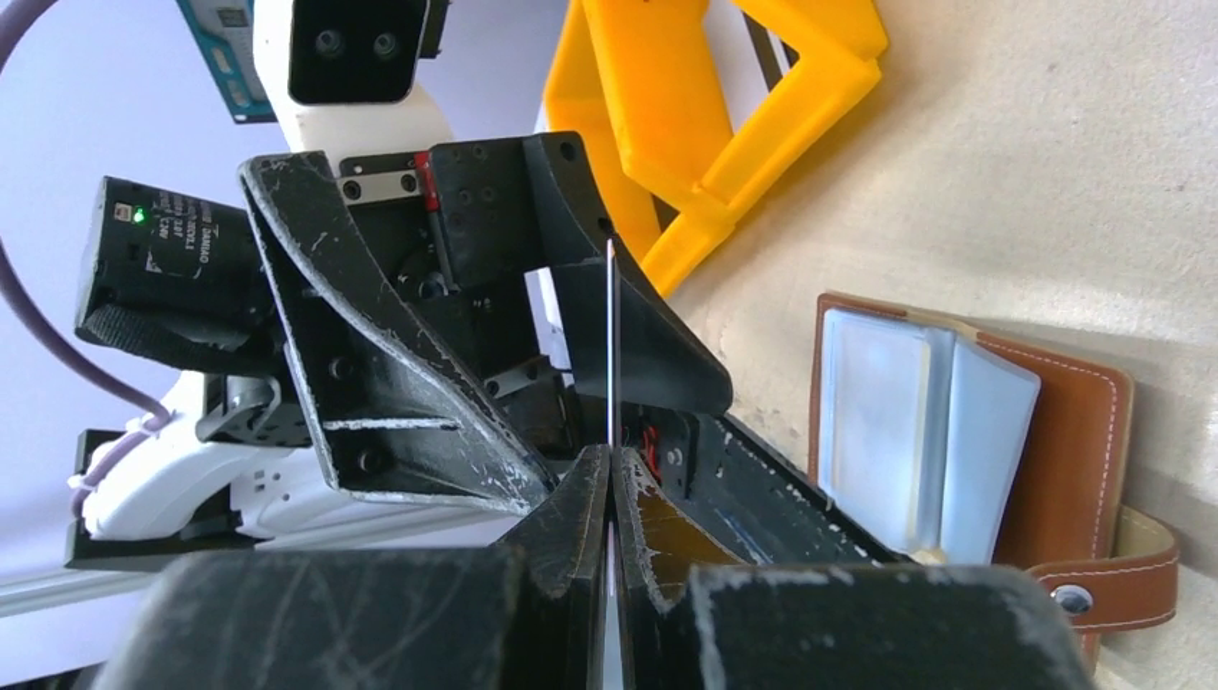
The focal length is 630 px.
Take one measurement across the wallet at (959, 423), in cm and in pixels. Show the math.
True span ≈ 16.1 cm
Endpoints: (815, 333), (1177, 559)
Span in pixels = sqrt((1177 - 815)^2 + (559 - 333)^2) = 427 px
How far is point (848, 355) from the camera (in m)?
0.289
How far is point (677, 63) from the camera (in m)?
0.352
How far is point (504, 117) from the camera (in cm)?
69.9
